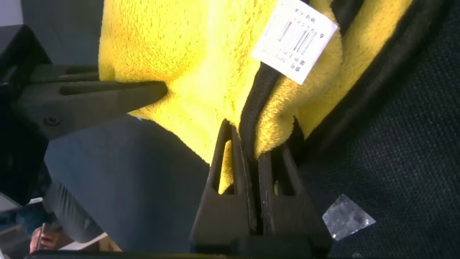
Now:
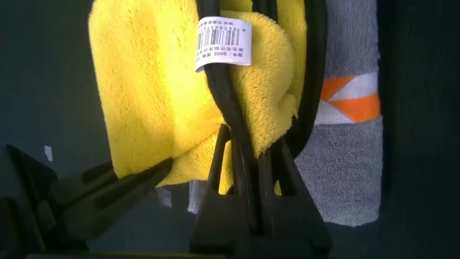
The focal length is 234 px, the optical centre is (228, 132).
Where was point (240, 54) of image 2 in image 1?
moved
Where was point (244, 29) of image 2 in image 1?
moved
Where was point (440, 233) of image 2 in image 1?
out of view
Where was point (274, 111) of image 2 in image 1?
moved
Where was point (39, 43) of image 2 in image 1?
out of view
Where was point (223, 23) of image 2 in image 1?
moved
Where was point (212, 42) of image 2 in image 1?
moved
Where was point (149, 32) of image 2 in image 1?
out of view
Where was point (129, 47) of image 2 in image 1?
out of view
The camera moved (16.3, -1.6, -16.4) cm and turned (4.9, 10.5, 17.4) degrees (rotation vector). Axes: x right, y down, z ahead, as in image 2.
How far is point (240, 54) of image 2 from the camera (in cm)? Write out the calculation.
In image 1: it moved, so can't triangulate
Depth by eye ≈ 8.4 cm
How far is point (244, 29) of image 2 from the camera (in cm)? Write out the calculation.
In image 1: it moved, so can't triangulate
Depth by eye ≈ 8.3 cm
